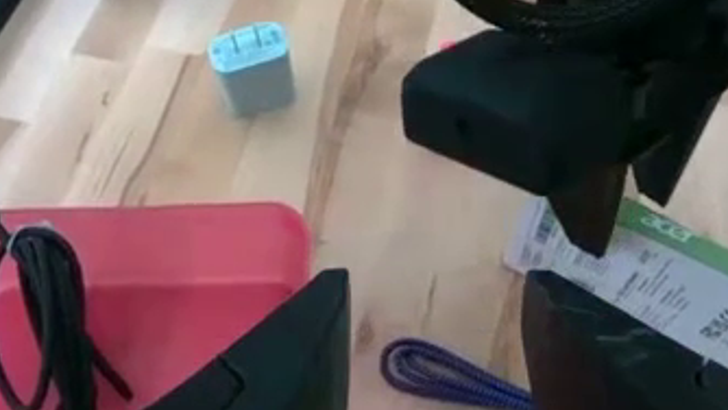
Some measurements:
A string stretched from pixel [709, 18] to pixel [214, 166] would measure 27.1cm.
The camera depth at pixel [678, 155] is 28.1cm.
Pixel [280, 40] lies at a distance from pixel [471, 127] of about 21.7cm.
In camera coordinates, pixel [79, 29] has a depth of 45.1cm.
Of the pair pixel [214, 166] and pixel [110, 378], the one farther out is pixel [214, 166].
